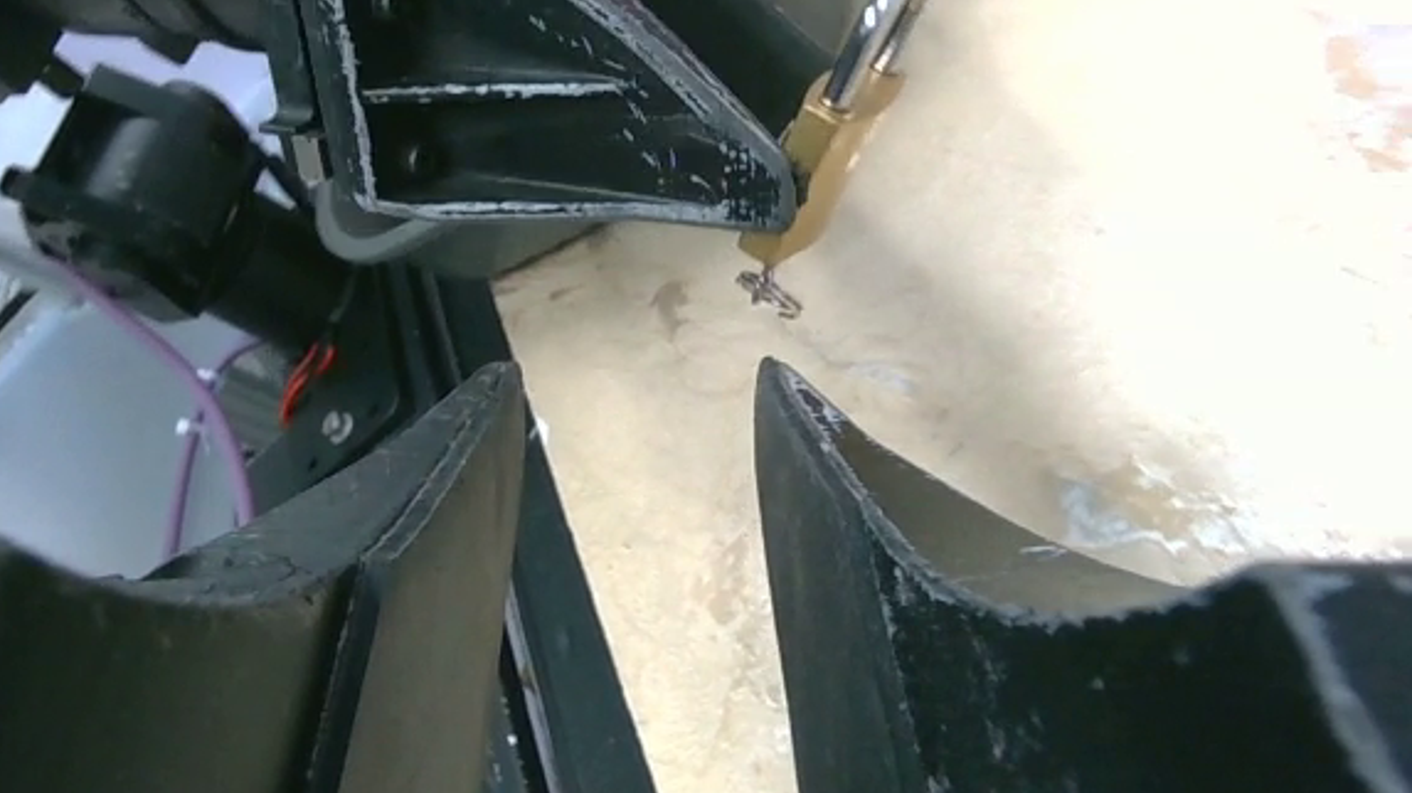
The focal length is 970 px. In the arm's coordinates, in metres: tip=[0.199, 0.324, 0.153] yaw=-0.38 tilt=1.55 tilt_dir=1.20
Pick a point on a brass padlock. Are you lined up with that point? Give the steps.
Brass padlock: at (824, 141)
Spot straight below the gripper: (983, 619)
Error right in the image ~ 0.034 m, after correcting for the viewing angle (in raw pixels, the point is left of the landing spot)
Error up in the image ~ 0.036 m
Image right, in the arm's axes = (cos(yaw), sin(yaw)) = (cos(-0.38), sin(-0.38)) = (0.929, -0.371)
Image up, in the arm's axes = (-sin(yaw), cos(yaw)) = (0.371, 0.929)
Move = error right * image right + error up * image up = 0.034 * (0.929, -0.371) + 0.036 * (0.371, 0.929) = (0.045, 0.021) m
Goal = tip + move = (0.199, 0.324) + (0.045, 0.021) = (0.244, 0.345) m
Distance to move = sqrt(0.045**2 + 0.021**2) = 0.050 m
Lined up (within 0.02 m)? 0.050 >= 0.02, so no
